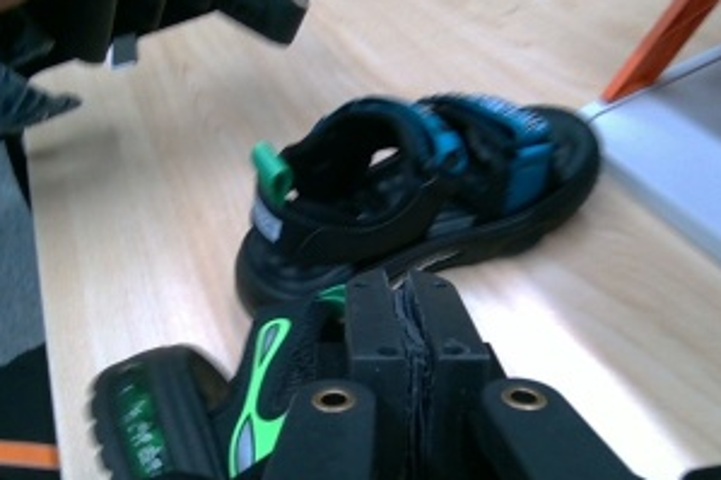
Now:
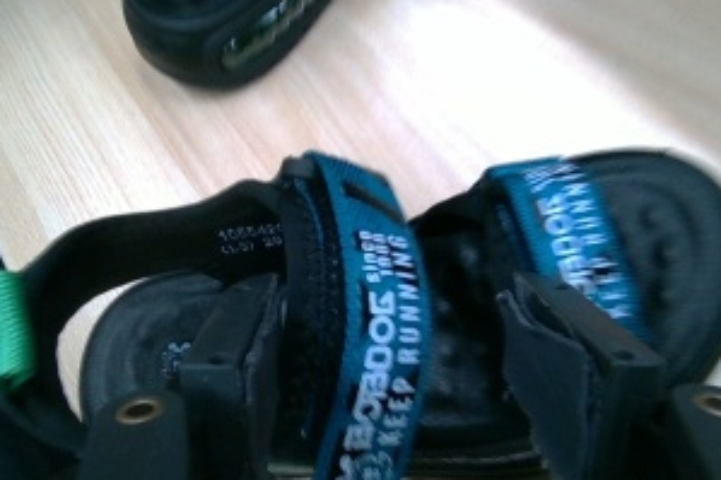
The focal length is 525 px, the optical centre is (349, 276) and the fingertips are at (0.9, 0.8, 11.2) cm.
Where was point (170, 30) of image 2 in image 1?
[272, 296]
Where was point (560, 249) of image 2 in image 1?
out of view
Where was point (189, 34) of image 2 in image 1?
[283, 303]
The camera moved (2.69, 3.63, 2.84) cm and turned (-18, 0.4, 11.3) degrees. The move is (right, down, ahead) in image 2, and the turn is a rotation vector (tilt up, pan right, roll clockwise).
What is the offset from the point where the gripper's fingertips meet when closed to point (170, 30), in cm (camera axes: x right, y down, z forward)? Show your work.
Same point in image 1: (272, 296)
Lens distortion: small
With the camera's turn undone = (272, 296) rotated by (18, -0.4, -11.3) degrees = (254, 144)
Shift in y = 144 - 30 = 114 px
Pixels from centre = 144 - 276 = -132 px
Depth = (focal length × move down - pixels from centre × move ahead) / shift = (525 × 3.63 - (-132) × 2.84) / 114 = (1905.75 - (-374.88)) / 114 = 2280.63 / 114 = 20.0 cm
Right of the camera ≈ -6.9 cm
Down from the camera ≈ -9.5 cm
Offset = (right, down, depth) - fingertips = (-6.9, -9.5, 20.0) - (0.9, 0.8, 11.2) = (-7.8, -10.3, 8.8) cm
Between the fingers? no
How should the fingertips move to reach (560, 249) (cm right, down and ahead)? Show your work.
Same point in image 1: out of view, so can't triangulate
Depth by eye ≈ 10.2 cm
Right of the camera = (x - centre x) × depth / focal length = (560 - 349) × 10.2 / 525 = 4.1 cm
Down from the camera = (y - centre y) × depth / focal length = (249 - 276) × 10.2 / 525 = -0.5 cm
Offset = (right, down, depth) - fingertips = (4.1, -0.5, 10.2) - (0.9, 0.8, 11.2) = (3.2, -1.3, -1.0) cm
Between the fingers? maybe
